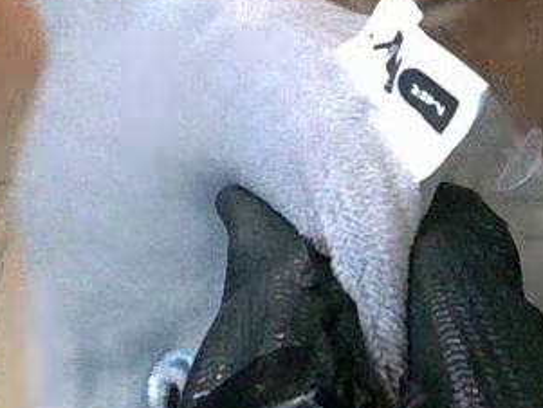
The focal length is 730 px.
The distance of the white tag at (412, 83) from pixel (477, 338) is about 3.2 cm.
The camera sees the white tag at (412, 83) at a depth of 8.2 cm.
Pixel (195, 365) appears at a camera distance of 6.8 cm.
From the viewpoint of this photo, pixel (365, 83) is 8.5 cm away.
